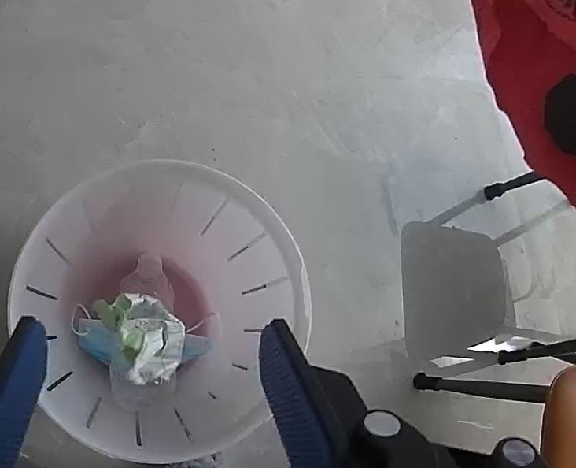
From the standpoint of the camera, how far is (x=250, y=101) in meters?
1.035

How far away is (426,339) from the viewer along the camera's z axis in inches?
43.55

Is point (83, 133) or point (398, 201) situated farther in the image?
point (398, 201)

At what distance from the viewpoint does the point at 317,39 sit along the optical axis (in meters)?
1.145

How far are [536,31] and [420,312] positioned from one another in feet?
3.523

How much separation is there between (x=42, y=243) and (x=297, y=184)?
0.712 meters

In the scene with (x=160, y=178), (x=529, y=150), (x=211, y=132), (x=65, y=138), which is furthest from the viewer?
(x=211, y=132)

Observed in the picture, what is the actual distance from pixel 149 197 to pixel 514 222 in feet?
3.834

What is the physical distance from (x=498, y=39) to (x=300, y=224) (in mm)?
915

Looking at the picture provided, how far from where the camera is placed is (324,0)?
1.189 meters

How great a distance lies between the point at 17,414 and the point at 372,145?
1.107 m

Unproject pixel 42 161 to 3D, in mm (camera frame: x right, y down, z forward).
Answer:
(-471, -141, 846)

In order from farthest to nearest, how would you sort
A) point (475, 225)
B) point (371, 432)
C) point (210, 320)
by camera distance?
point (475, 225) > point (210, 320) > point (371, 432)

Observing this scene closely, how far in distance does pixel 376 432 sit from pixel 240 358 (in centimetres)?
42.5

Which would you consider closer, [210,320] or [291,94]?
[210,320]

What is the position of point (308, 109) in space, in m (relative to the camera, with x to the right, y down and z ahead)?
(0.055, -0.280, 1.085)

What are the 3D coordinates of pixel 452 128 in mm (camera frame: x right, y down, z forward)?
(461, -273, 1254)

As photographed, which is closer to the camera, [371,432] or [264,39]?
[371,432]

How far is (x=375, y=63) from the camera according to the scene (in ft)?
3.927

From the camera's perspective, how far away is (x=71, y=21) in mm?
927

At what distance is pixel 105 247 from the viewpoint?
51.8 centimetres

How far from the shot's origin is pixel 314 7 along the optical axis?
1.169m

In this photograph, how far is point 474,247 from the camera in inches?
47.99
